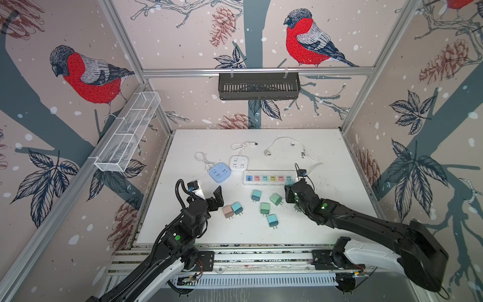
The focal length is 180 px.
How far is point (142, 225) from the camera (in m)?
0.850
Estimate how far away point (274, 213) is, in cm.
88.2
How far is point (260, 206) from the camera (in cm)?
89.0
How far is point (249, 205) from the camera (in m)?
0.901
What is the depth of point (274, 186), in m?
0.961
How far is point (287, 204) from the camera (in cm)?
90.3
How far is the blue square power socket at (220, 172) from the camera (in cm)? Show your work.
Opposite edges: (213, 179), (226, 166)
True span ≈ 10.4 cm
Span in pixels = √((226 - 213)² + (179 - 166)²) = 18 px
Distance = focal length · true span / span in pixels = 180 · 10.4 / 18 = 104.0 cm
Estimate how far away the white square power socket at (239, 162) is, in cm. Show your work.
Opposite edges: (230, 162), (248, 162)
True span ≈ 10.4 cm
Span in pixels = 248 - 230 = 18 px
Distance = focal length · true span / span in pixels = 180 · 10.4 / 18 = 104.0 cm
